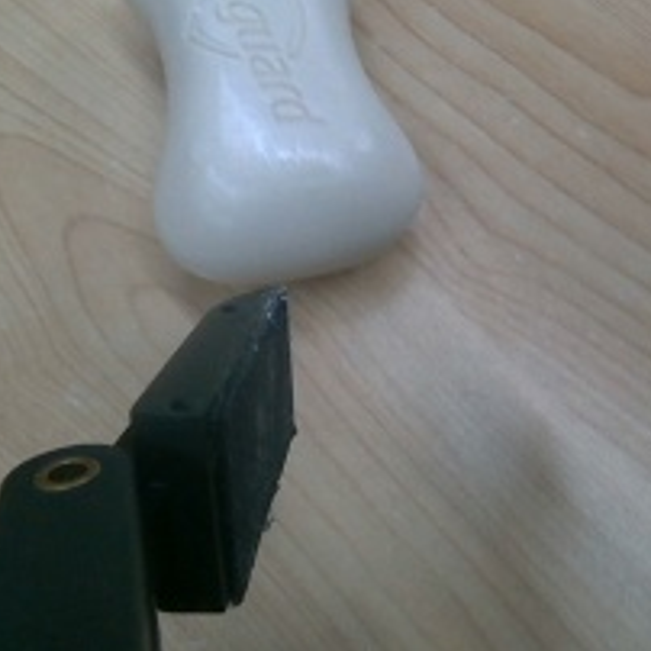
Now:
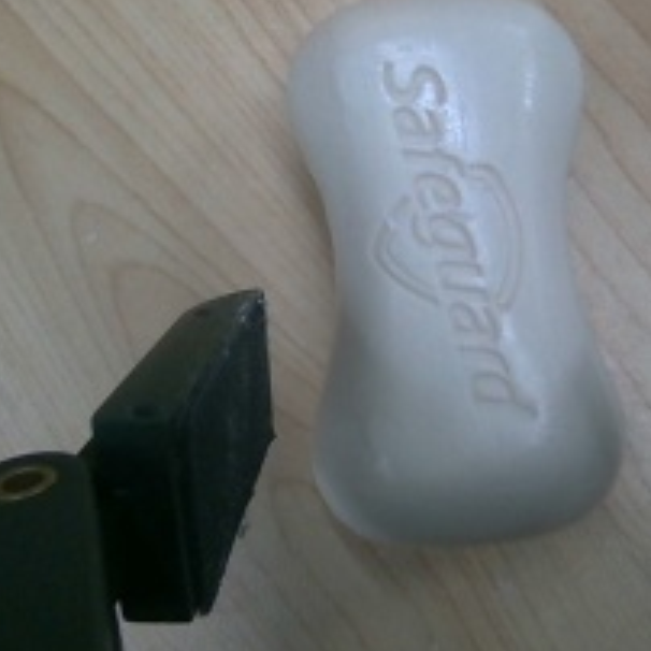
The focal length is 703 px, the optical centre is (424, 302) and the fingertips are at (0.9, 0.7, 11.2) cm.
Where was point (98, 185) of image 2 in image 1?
out of view
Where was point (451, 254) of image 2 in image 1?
[247, 25]
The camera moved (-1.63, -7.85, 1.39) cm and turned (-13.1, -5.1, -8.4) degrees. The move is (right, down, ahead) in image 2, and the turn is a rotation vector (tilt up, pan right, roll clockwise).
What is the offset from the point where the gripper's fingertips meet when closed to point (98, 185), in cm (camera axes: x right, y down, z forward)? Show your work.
In image 1: out of view, so can't triangulate
Depth: about 13.9 cm
Right of the camera = (x - centre x) * depth / focal length = (98 - 424) * 13.9 / 703 = -6.4 cm
Down from the camera = (y - centre y) * depth / focal length = (185 - 302) * 13.9 / 703 = -2.3 cm
Offset = (right, down, depth) - fingertips = (-6.4, -2.3, 13.9) - (0.9, 0.7, 11.2) = (-7.3, -3.0, 2.7) cm
Between the fingers? no
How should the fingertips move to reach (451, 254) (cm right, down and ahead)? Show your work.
In image 1: (247, 25)
Lens distortion: small
Corrected for the turn = (247, 25) rotated by (13.1, 5.1, 8.4) degrees = (353, -198)
Shift in y = -198 - 254 = -452 px
Pixels from centre = -198 - 302 = -500 px
Depth = (focal length * move down - pixels from centre * move ahead) / shift = (703 * (-7.85) - (-500) * 1.39) / (-452) = (-5518.55 - (-695)) / (-452) = -4823.55 / (-452) = 10.7 cm
Right of the camera = (x - centre x) * depth / focal length = (451 - 424) * 10.7 / 703 = 0.4 cm
Down from the camera = (y - centre y) * depth / focal length = (254 - 302) * 10.7 / 703 = -0.7 cm
Offset = (right, down, depth) - fingertips = (0.4, -0.7, 10.7) - (0.9, 0.7, 11.2) = (-0.5, -1.4, -0.5) cm
Between the fingers? maybe
